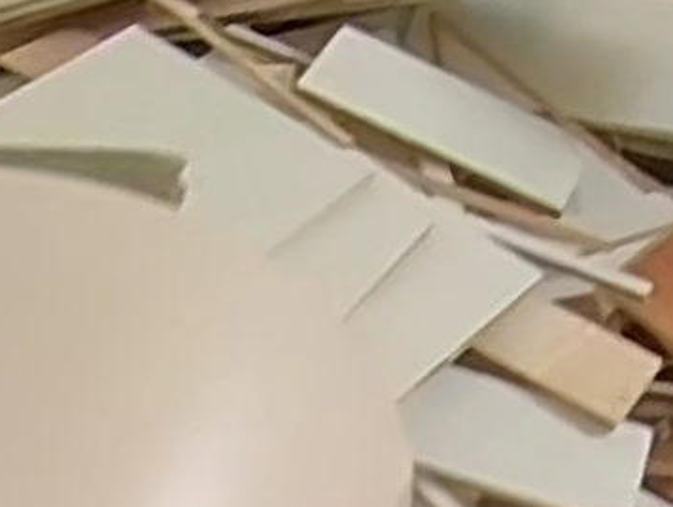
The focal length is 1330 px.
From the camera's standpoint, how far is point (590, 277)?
1546 millimetres

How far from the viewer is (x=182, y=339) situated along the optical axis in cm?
102.7

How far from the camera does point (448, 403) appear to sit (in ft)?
4.732

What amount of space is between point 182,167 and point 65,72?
69.1cm

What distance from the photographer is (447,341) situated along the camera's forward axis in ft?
4.951

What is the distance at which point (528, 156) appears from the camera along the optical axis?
1.707 m

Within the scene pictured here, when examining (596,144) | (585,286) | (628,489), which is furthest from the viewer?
(596,144)

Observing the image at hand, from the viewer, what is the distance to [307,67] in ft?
5.853

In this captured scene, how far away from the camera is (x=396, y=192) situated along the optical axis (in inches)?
64.08

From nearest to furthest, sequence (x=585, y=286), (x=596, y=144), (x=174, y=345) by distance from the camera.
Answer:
1. (x=174, y=345)
2. (x=585, y=286)
3. (x=596, y=144)

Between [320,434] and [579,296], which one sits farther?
[579,296]

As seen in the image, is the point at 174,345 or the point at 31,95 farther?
the point at 31,95

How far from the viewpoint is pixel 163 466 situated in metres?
0.988

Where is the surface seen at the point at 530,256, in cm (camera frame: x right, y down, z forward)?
(23.0, 0.3, 157.1)

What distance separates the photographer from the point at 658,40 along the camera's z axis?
5.920 ft

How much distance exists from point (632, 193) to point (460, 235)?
0.809 ft

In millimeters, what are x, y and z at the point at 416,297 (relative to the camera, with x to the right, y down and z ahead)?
(94, 52, 1550)

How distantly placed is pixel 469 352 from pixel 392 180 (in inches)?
10.21

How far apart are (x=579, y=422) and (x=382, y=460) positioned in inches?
15.02

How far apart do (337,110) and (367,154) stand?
99 millimetres

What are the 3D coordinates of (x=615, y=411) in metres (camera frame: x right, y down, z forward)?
(0.302, 0.171, 1.425)

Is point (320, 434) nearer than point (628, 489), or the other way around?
point (320, 434)

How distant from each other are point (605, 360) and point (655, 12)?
0.579m
